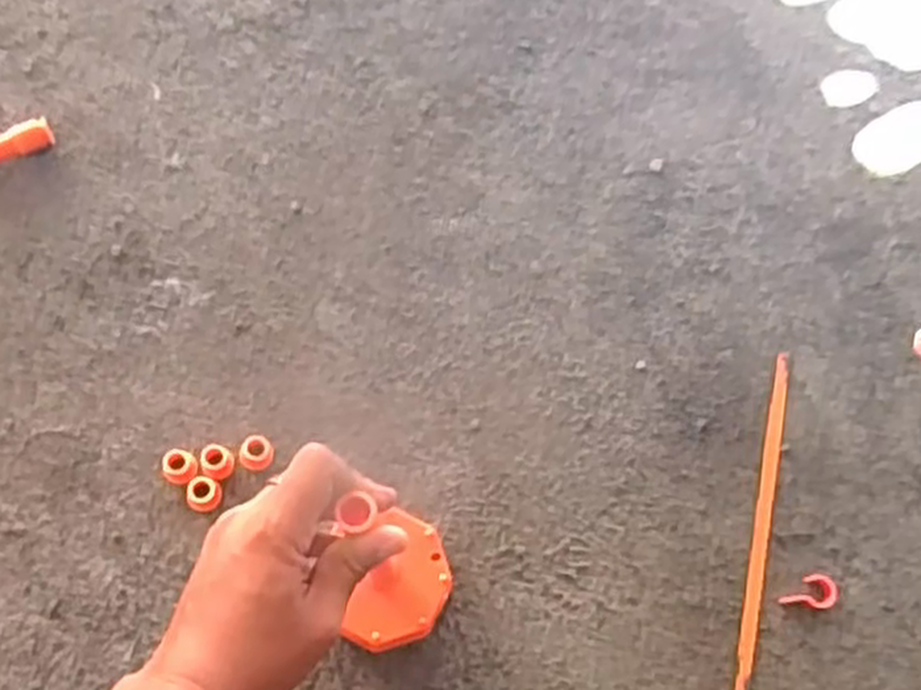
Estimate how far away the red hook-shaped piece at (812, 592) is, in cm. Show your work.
Endpoints: (778, 597), (837, 604)
Actual size ≈ 4.7 cm
Apparent size = √((837 - 778)² + (604 - 597)²) = 59 px
Focal length ≈ 950 px
Depth = focal length · actual size / apparent size = 950 · 4.7 / 59 = 75.7 cm
